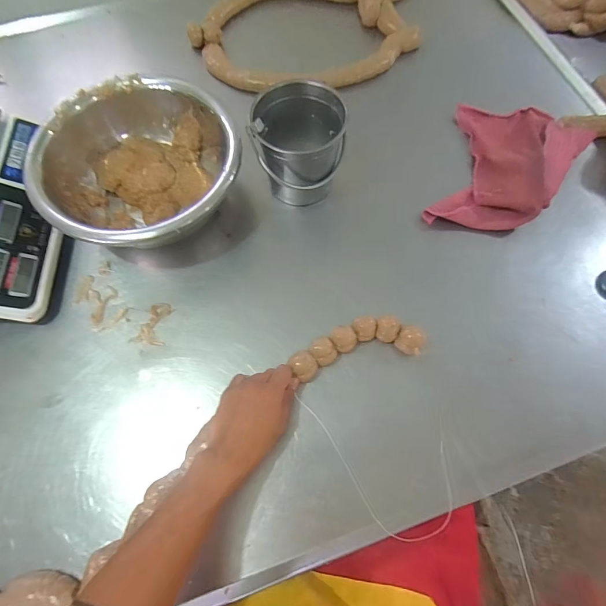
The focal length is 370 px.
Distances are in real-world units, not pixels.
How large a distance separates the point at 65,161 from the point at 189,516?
525 millimetres

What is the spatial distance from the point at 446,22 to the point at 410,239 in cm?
49.5

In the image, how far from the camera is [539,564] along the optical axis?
109.8cm

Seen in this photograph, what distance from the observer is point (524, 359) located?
1.775 feet

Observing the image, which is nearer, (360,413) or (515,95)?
(360,413)

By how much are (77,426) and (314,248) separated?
42.5cm

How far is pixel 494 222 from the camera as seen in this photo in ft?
1.93

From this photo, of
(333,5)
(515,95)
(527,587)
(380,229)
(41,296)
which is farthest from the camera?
(527,587)

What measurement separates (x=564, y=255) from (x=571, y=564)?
1065 millimetres

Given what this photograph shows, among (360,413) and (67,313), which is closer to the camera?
(360,413)

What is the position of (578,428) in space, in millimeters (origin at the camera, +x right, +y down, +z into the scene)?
(370, 169, 499)

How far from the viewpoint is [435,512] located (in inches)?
17.43

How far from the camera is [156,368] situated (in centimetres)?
51.2

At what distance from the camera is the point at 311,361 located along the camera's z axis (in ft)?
1.62

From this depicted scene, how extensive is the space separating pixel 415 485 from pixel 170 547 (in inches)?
11.26

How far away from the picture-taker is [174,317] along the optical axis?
1.778 feet

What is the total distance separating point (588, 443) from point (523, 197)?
0.36 meters

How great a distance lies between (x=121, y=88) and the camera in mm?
557

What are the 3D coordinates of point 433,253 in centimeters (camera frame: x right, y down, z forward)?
(20.8, -7.8, 58.9)

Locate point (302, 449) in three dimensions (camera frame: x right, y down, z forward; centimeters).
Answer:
(-0.1, 18.8, 48.0)

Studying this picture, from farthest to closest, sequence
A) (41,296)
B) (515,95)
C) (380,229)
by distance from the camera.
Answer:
(515,95) > (380,229) > (41,296)

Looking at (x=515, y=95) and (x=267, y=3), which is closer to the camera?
(x=515, y=95)

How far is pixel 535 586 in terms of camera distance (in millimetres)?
1073
